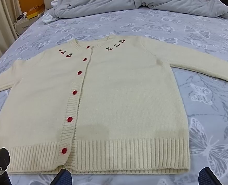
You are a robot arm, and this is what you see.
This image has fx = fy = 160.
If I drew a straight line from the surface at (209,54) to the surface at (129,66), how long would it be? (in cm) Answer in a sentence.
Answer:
The distance from the surface at (209,54) to the surface at (129,66) is 31.7 centimetres.
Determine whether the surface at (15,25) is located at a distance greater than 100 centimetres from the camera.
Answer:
yes
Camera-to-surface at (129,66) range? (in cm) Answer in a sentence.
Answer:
The z-distance from the camera to the surface at (129,66) is 47.0 centimetres.
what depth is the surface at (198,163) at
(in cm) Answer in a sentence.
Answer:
The camera sees the surface at (198,163) at a depth of 24.0 centimetres.
